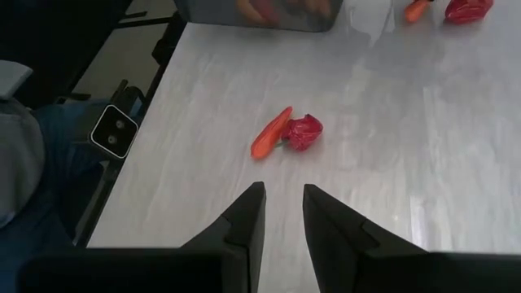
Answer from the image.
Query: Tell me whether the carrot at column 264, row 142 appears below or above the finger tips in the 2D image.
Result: Above
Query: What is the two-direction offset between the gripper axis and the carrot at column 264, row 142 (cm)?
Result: left: 0.9 / down: 2.0
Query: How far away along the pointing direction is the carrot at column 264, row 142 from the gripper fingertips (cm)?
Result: 11.8
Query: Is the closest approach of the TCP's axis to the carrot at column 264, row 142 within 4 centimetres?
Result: Yes
